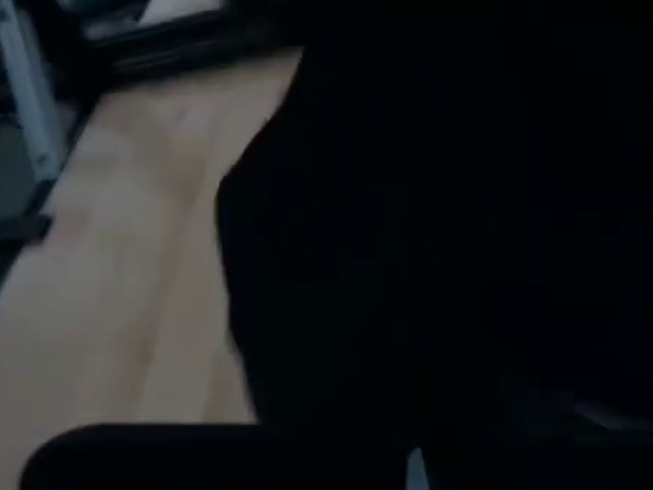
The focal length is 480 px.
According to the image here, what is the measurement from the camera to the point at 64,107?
454 millimetres

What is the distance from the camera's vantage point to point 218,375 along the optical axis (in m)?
0.259

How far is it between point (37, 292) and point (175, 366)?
0.452 feet

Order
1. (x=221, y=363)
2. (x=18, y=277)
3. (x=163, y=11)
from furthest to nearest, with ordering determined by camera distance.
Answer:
1. (x=163, y=11)
2. (x=18, y=277)
3. (x=221, y=363)

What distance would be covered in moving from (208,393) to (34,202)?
0.246 m

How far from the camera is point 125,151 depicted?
39.8 cm

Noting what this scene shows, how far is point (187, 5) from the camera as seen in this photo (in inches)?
17.59

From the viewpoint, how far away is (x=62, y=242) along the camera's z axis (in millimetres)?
363

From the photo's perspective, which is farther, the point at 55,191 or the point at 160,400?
the point at 55,191

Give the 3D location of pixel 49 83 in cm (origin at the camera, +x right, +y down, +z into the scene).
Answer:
(-23.7, -13.9, 43.7)

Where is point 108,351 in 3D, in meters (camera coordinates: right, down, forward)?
(-0.126, 0.062, 0.294)

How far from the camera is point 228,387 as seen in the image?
9.97 inches

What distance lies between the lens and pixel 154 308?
299mm

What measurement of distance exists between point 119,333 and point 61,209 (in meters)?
0.141

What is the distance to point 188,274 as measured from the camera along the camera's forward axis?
305mm

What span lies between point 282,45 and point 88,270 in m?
0.230

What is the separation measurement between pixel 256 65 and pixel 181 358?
0.803ft

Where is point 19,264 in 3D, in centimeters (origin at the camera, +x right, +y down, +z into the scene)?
(-21.9, 1.4, 36.6)

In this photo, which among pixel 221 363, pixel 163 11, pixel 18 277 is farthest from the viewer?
pixel 163 11

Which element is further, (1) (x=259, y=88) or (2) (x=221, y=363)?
(1) (x=259, y=88)

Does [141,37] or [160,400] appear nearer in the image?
[160,400]

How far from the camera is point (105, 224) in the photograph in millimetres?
358

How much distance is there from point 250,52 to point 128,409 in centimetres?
29.3
